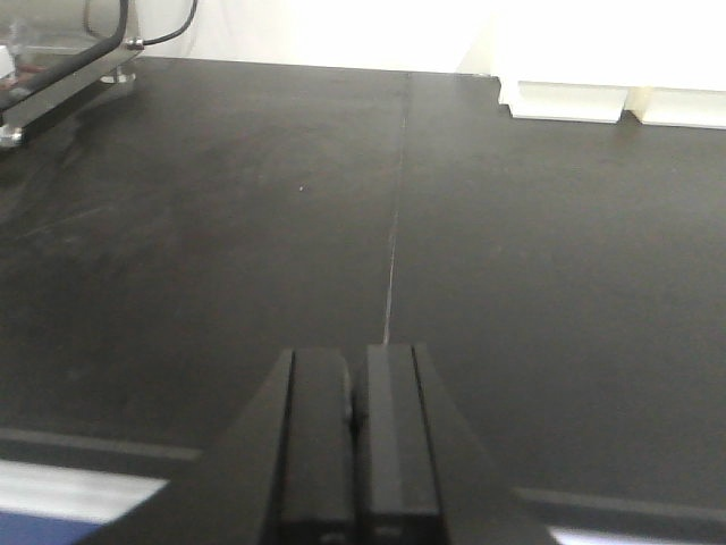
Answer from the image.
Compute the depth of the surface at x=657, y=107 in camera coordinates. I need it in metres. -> 0.684
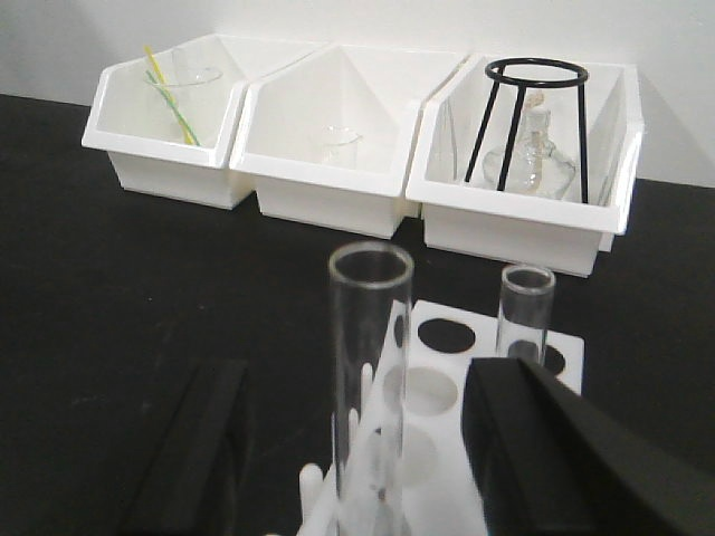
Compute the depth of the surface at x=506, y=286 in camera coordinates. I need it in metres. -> 0.167
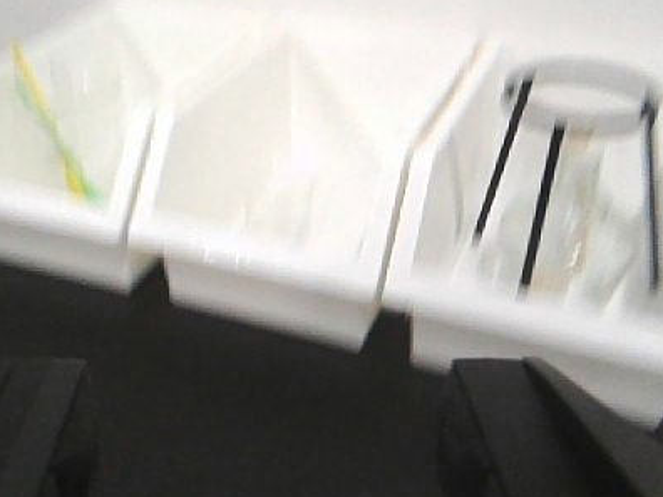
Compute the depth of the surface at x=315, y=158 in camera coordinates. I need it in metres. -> 0.669
